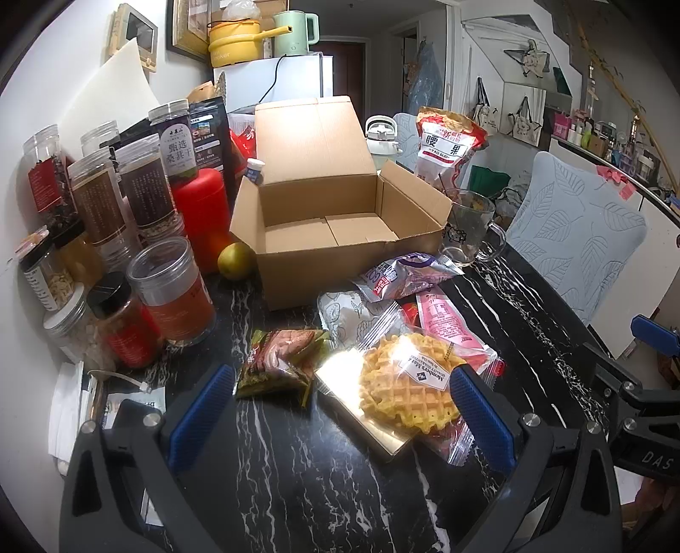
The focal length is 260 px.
[request] How far back from the lens is the red canister at (200, 213) (millimetres)? A rough figure will do. Tell me briefly.
[reply] Approximately 314 millimeters.
[request] The yellow fruit at (234, 266) further away than the wrapped waffle at (408, 396)?
[reply] yep
[request] Let me know the depth of the silver packet at (344, 315). In millimetres, please. A rough figure will do. Answer in a sentence.
[reply] That's 268 millimeters.
[request] How far off is the spot at pixel (529, 377) from whoever took this picture (millimetres)? A rough figure will do. Answer in a sentence.
[reply] The depth is 237 millimeters.
[request] Which one is closer to the lens, the black marble table at (298, 468) or the pink packet at (446, 328), in this image? Answer in a sentence.
[reply] The black marble table is closer.
[request] What's the z-distance of the purple packet at (404, 275) from the camera (millimetres)? A rough figure will do. Tell me briefly.
[reply] Roughly 282 millimeters from the viewpoint.
[request] Based on this photo, what's the distance between the black marble table at (298, 468) and the green-brown packet at (281, 362) (millimetres)? A rough figure will do. Tell me briefly.
[reply] Approximately 98 millimeters.
